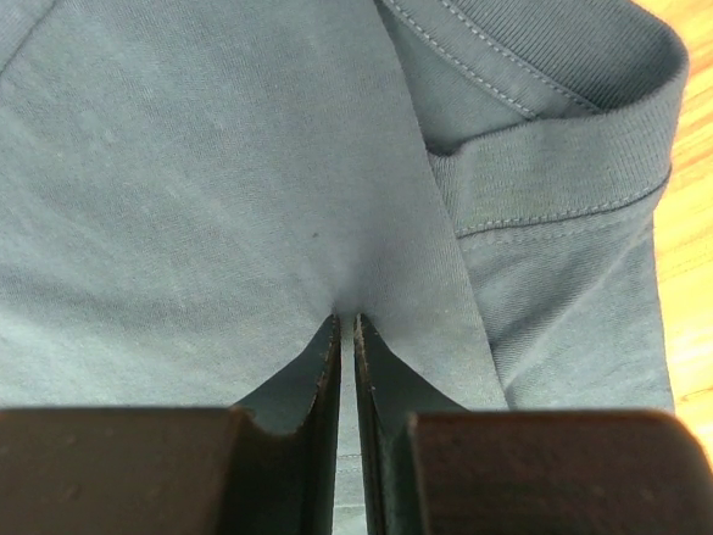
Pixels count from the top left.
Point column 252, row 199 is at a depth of 0.14 m.
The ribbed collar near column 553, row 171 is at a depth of 0.12 m.
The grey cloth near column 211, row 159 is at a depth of 0.13 m.
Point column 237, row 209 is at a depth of 0.14 m.
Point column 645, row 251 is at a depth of 0.13 m.
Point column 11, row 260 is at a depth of 0.15 m.
